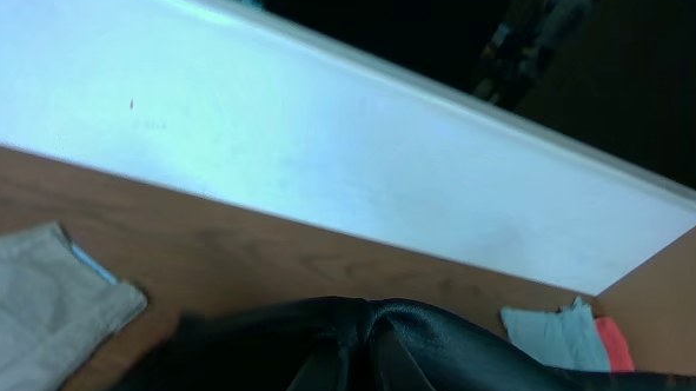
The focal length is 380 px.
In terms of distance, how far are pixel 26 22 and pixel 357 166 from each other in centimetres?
55.5

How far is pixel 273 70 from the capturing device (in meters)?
0.617

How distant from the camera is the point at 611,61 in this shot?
1.019m

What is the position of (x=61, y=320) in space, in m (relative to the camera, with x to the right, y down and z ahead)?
(-0.356, 0.156, 0.480)

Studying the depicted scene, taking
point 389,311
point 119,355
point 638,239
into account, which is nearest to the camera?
point 389,311

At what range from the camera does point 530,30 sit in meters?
1.010

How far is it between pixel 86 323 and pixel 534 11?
3.775 feet

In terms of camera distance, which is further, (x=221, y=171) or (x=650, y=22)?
(x=650, y=22)

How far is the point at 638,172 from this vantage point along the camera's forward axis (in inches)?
32.28

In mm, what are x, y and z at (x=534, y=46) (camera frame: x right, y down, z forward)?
(514, -412, 1036)

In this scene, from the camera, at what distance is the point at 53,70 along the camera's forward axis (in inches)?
24.15

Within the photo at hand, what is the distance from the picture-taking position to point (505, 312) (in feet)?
2.886

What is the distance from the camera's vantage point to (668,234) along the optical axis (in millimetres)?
914

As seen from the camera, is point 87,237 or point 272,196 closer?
point 87,237

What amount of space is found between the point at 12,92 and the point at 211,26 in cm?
36.3

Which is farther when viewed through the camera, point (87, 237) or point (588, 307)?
point (588, 307)

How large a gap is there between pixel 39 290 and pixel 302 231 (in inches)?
17.51

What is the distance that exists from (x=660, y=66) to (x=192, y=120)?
120.4cm

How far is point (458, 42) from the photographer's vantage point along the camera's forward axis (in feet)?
3.340

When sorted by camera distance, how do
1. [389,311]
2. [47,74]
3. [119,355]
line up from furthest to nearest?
[47,74] > [119,355] > [389,311]

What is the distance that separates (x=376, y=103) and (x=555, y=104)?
0.713m

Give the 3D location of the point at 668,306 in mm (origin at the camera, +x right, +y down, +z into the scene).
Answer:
(771, 268, 889)

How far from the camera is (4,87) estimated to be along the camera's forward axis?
633mm
